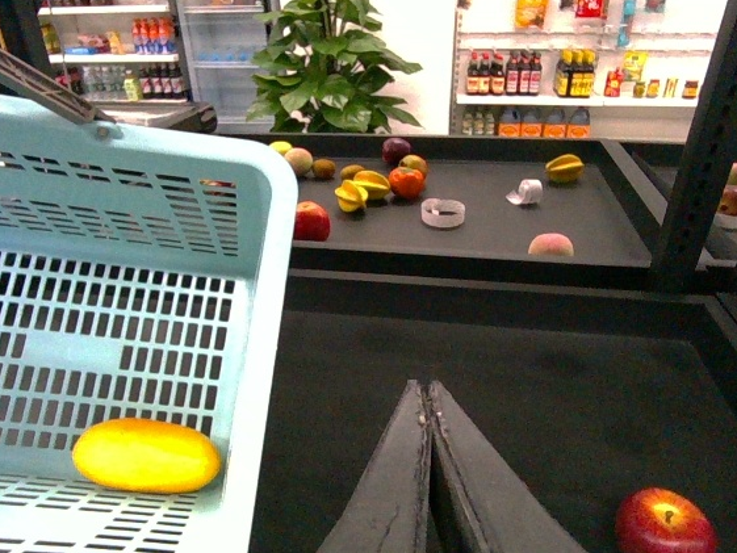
> What distance separates the red apple at column 666, row 535 from the camera? A rough figure will do.
~45 centimeters
> Using depth, how far is the tape roll at column 443, row 212 from the red apple at column 666, row 535? A rough figure will do.
~79 centimeters
> what is distance of the tape roll at column 443, row 212 to the camera
A rough figure will do.
~114 centimeters
> Which is the far one, the point at column 535, row 381 or the basket at column 107, row 217?
the point at column 535, row 381
> how about the point at column 369, row 321, is it farther than 46 centimeters from the camera
yes
> Okay, the point at column 189, row 167 versus the point at column 599, row 507: which one's closer to the camera?
the point at column 189, row 167
> How far does the point at column 50, row 151 lie from the point of view of this shot? A rough figure will do.
~34 centimeters
> The point at column 611, row 330: less than 100 centimeters from camera?
yes
